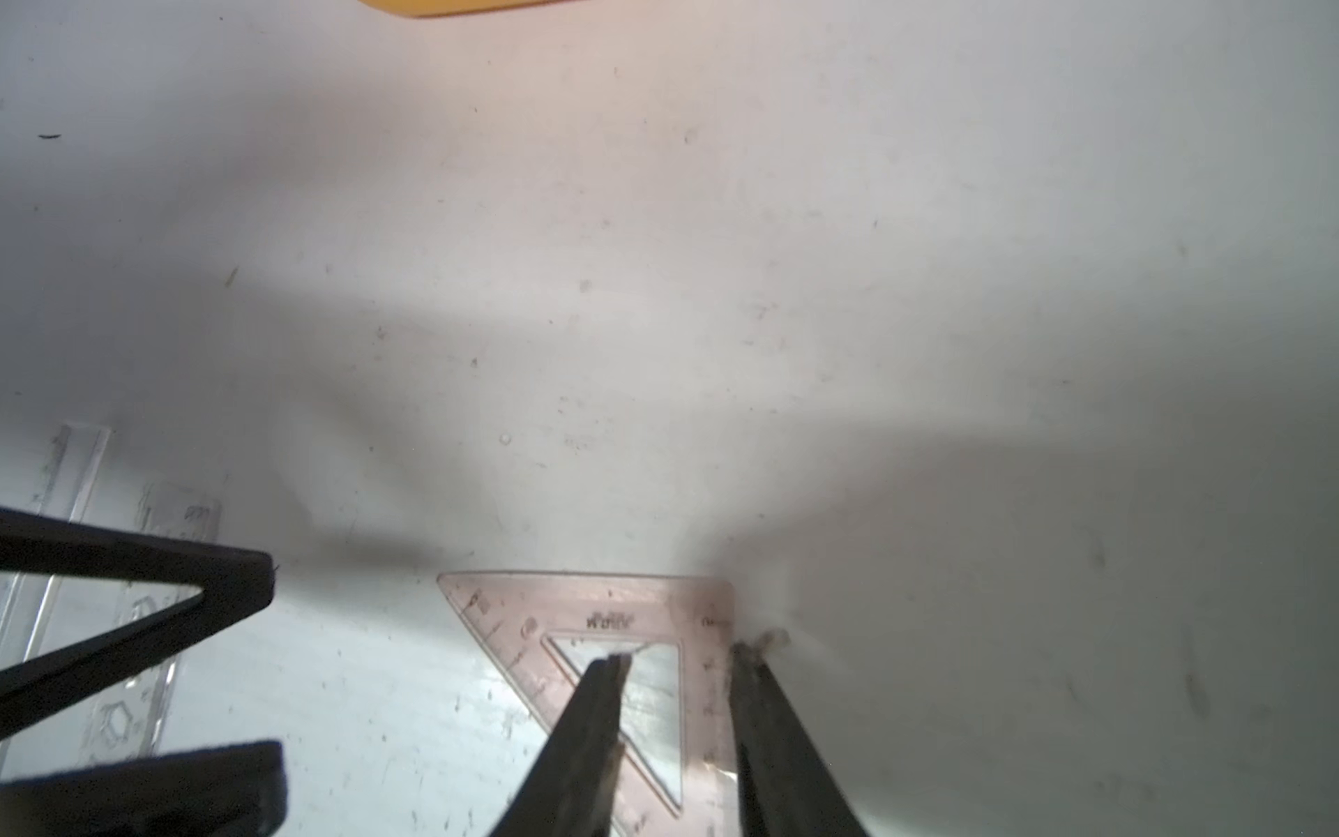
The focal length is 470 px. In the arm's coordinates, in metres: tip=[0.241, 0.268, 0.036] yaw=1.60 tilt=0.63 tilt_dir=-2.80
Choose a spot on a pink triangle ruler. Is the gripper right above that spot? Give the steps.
Pink triangle ruler: pixel (602, 605)
Going straight down, the gripper lands at: (694, 639)
Gap right in the image ~ -0.025 m
Gap up in the image ~ 0.007 m
Image right, in the arm's axes = (cos(yaw), sin(yaw)) = (cos(1.60), sin(1.60)) = (-0.029, 1.000)
Image up, in the arm's axes = (-sin(yaw), cos(yaw)) = (-1.000, -0.029)
Move = gap right * image right + gap up * image up = -0.025 * (-0.029, 1.000) + 0.007 * (-1.000, -0.029) = (-0.006, -0.025) m
Target = tip + move = (0.241, 0.268) + (-0.006, -0.025) = (0.235, 0.243) m
Distance to move = sqrt((-0.006)**2 + (-0.025)**2) = 0.026 m
Lined up (within 0.02 m)? 0.026 >= 0.02, so no
